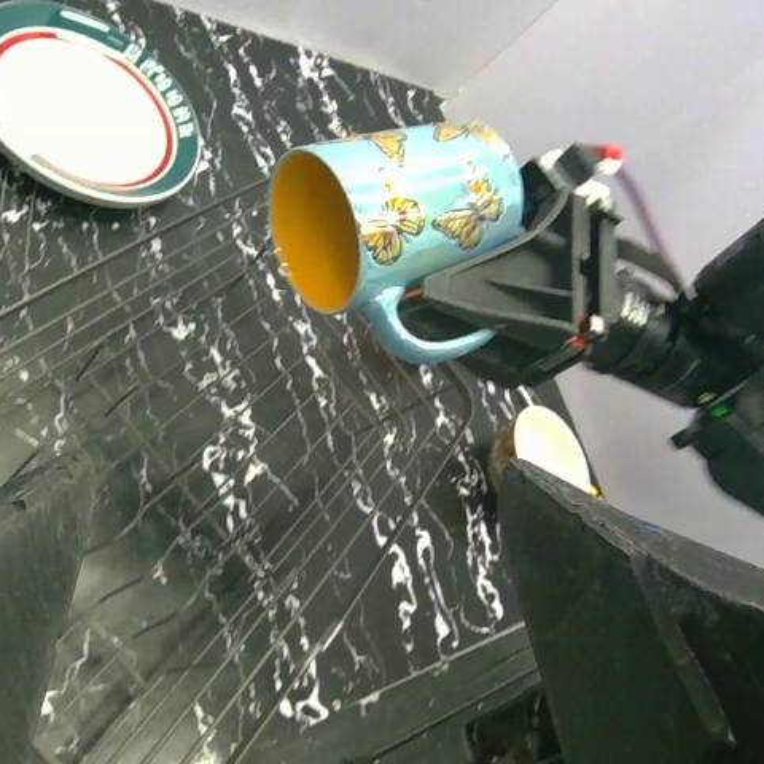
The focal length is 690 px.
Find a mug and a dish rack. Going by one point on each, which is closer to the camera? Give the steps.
Mug: at (393, 199), depth ~ 32.2 cm
Dish rack: at (272, 438), depth ~ 57.6 cm
Compare the depths: 32.2 < 57.6
Closer: mug
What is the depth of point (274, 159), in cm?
72.4
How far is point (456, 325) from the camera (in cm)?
35.2
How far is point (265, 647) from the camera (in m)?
0.50
